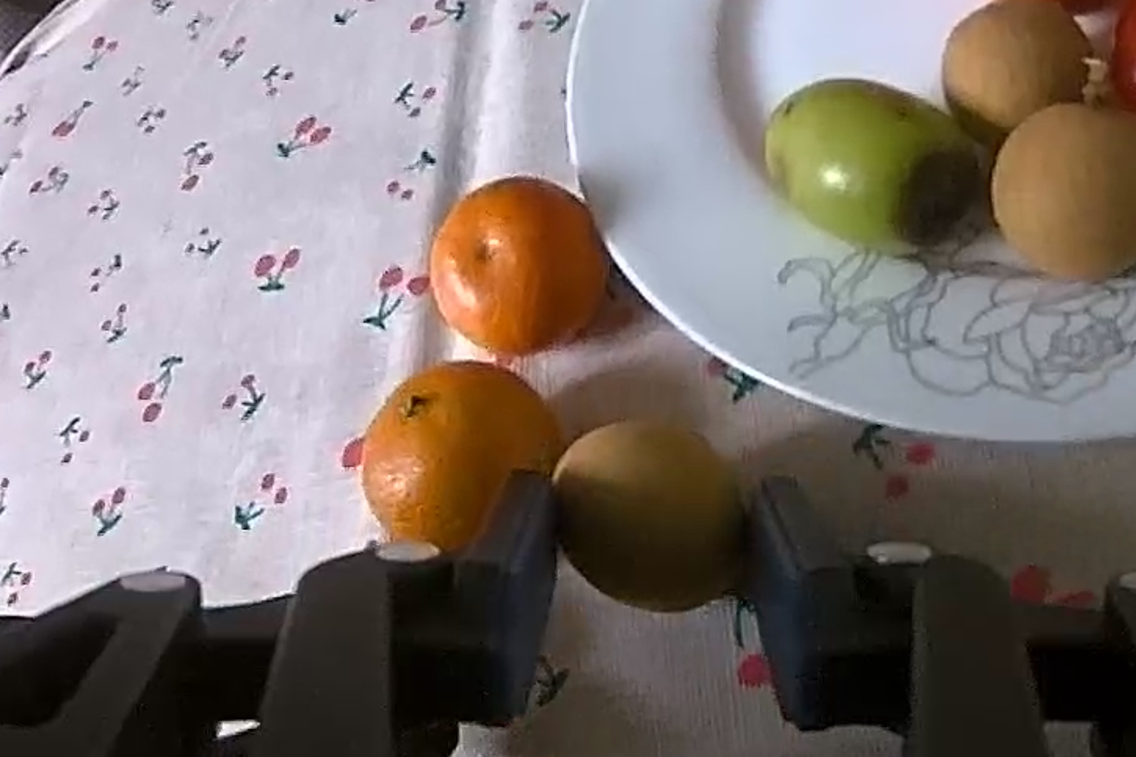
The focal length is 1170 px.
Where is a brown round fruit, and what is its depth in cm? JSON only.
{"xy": [651, 516], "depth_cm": 13.1}
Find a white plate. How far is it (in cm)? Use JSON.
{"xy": [694, 54], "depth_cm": 23.3}
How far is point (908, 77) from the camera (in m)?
0.212
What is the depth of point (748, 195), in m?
0.203
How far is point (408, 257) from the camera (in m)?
0.247
